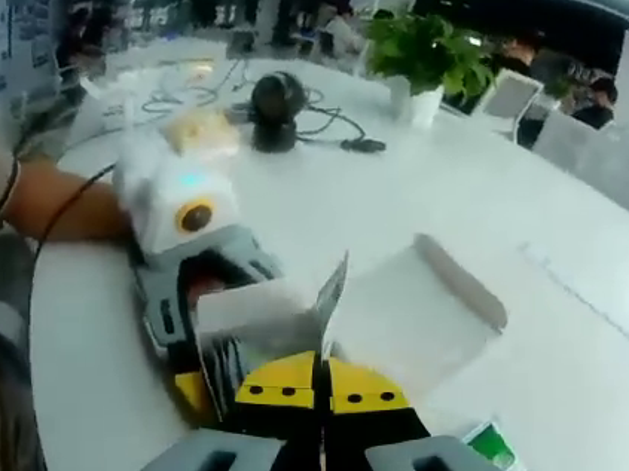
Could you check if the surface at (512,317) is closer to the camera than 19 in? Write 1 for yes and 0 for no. 1
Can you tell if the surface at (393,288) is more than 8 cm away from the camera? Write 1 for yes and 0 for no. 1
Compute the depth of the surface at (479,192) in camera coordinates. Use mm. 517 mm
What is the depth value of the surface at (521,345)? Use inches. 10.1 in
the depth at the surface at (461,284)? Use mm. 162 mm
